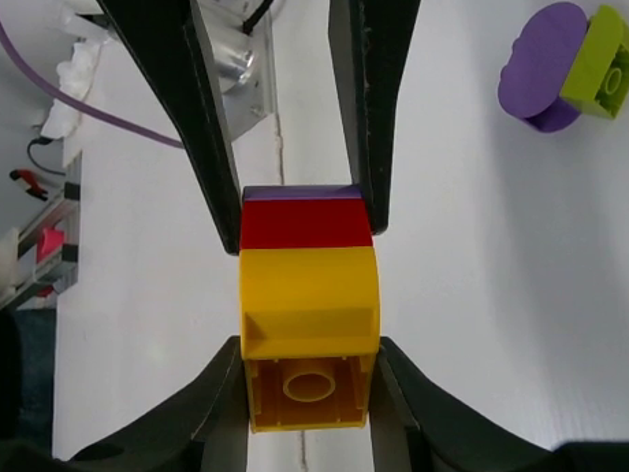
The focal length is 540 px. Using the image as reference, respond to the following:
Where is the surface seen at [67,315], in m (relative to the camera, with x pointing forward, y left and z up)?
(0.873, 0.404, -0.130)

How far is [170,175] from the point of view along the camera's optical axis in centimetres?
67.0

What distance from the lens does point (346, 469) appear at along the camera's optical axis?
387mm

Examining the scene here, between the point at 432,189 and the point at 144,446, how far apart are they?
0.323m

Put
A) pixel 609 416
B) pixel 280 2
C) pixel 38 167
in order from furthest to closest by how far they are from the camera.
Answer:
pixel 38 167 → pixel 280 2 → pixel 609 416

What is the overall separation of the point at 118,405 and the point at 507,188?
57.0 cm

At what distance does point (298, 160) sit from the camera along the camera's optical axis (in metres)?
0.491

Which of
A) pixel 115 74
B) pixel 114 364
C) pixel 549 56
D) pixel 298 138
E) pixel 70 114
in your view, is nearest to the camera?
pixel 549 56

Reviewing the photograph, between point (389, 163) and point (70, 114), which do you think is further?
point (70, 114)

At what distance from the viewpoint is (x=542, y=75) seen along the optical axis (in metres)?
0.294

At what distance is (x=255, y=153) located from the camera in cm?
53.7

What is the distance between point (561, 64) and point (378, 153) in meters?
0.202

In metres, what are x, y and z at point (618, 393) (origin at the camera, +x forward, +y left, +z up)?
(0.264, -0.155, -0.080)

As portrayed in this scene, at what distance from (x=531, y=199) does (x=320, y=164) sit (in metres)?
0.196

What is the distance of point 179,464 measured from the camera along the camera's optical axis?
0.067 m

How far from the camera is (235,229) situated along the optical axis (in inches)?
5.59

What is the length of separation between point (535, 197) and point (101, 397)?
635mm

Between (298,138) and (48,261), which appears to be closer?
(298,138)

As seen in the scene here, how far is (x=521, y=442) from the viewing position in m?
0.077

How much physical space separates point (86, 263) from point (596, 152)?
0.755 m

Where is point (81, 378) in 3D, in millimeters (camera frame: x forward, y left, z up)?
(790, 348, -212)

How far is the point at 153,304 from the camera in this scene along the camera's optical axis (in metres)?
0.651

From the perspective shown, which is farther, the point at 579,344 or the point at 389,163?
the point at 579,344
